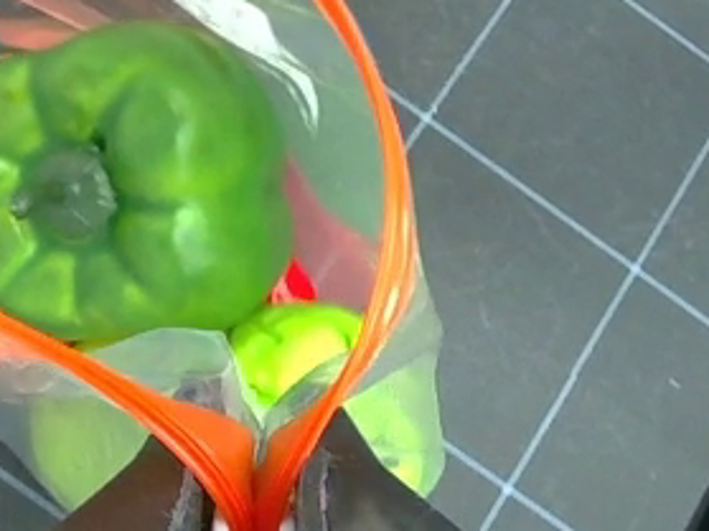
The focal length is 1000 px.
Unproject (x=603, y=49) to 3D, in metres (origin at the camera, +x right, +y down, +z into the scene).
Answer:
(0.109, -0.095, 0.448)

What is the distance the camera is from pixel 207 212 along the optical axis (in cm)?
18.6

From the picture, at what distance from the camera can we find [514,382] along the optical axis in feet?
1.337

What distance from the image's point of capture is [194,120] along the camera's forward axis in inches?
7.09

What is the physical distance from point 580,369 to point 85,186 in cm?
27.3

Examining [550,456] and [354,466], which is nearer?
[354,466]

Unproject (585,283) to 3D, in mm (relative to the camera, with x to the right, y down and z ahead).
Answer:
(95, 7, 424)

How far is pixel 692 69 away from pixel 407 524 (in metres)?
0.409

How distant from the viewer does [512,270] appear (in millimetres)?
417

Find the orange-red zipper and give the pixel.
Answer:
[397, 217]

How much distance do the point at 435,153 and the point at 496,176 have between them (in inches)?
1.09

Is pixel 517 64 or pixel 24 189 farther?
pixel 517 64

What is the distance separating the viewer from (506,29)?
439 mm

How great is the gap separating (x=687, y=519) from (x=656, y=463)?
2.5 centimetres

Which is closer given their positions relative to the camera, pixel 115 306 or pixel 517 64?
pixel 115 306

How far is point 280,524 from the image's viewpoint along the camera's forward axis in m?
0.109

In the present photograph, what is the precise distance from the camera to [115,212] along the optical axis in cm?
19.1

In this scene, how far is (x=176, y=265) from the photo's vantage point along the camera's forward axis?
0.188 metres

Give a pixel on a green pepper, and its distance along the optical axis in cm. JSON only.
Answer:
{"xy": [113, 179], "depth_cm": 18.9}
